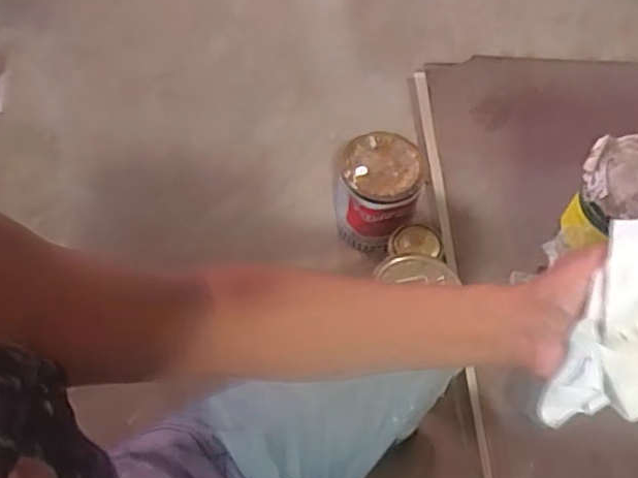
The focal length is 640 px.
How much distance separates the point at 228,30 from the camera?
1.675 meters

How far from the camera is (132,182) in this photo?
1.509m

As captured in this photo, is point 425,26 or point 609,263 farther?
point 425,26

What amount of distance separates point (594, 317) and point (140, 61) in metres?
1.539

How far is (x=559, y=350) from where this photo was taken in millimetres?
391

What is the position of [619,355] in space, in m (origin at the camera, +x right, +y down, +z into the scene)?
(0.179, 0.070, 0.380)

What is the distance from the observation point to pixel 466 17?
183.2 centimetres

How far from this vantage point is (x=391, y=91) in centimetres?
156.3

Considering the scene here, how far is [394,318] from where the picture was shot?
0.428 m

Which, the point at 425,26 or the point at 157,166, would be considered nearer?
the point at 157,166

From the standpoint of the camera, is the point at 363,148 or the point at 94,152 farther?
the point at 94,152

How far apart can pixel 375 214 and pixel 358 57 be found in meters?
0.608

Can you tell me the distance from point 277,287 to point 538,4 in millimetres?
1669

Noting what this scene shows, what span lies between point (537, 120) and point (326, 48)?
1.868 feet

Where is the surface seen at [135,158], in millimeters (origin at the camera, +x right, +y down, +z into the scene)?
(-440, -194, 1543)

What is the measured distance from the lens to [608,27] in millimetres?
1779

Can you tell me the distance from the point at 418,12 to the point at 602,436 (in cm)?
117.8

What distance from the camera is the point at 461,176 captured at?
4.664 ft

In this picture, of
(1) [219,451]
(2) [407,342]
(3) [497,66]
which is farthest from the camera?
(3) [497,66]

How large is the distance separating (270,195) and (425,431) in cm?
61.7

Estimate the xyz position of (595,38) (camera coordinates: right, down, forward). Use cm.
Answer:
(77.0, -55.9, 176.9)

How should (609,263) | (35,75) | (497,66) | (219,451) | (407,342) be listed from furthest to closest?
1. (35,75)
2. (497,66)
3. (219,451)
4. (407,342)
5. (609,263)

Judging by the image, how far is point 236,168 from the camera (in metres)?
1.512
